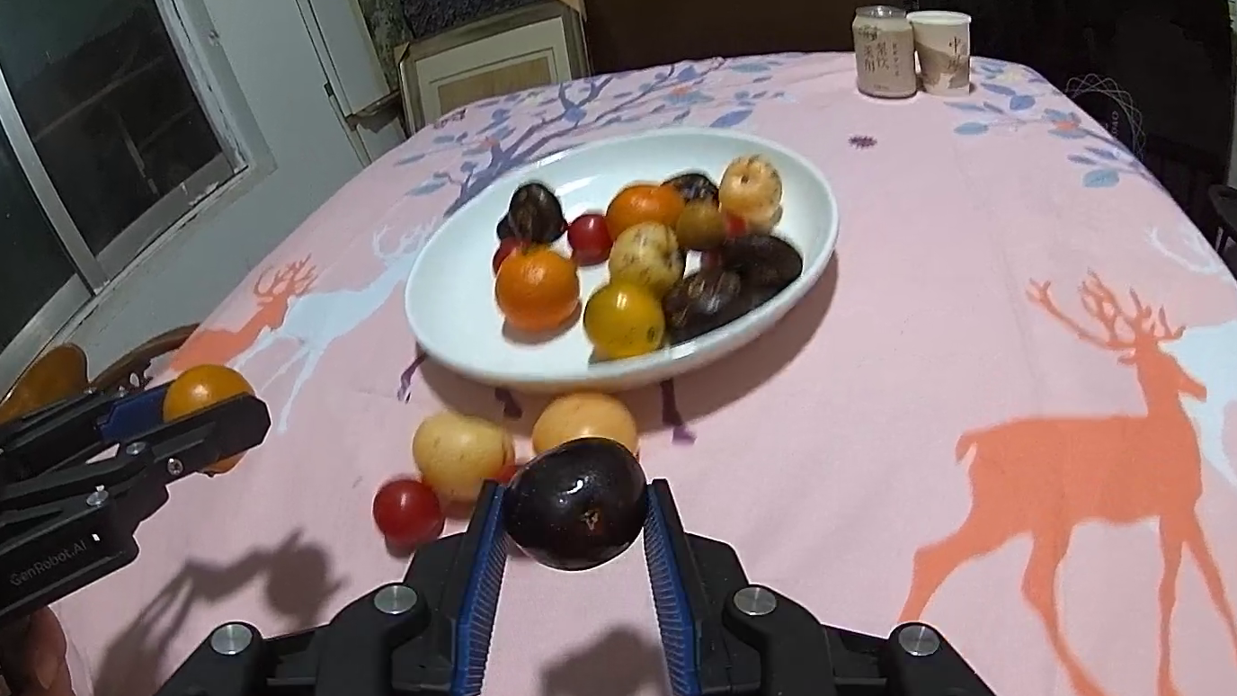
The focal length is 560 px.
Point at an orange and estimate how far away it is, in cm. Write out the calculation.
Location: (536, 290)
Opposite edges: (537, 245), (537, 332)
Apparent span = 332 - 245 = 87 px
Real span: about 4.6 cm
Depth = focal length * real span / apparent span = 560 * 4.6 / 87 = 29.6 cm
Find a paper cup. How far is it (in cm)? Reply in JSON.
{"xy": [940, 33], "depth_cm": 38.6}
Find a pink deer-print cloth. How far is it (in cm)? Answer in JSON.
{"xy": [950, 379], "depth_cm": 20.5}
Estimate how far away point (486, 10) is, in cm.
146.3
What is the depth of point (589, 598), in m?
0.19
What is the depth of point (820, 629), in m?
0.07
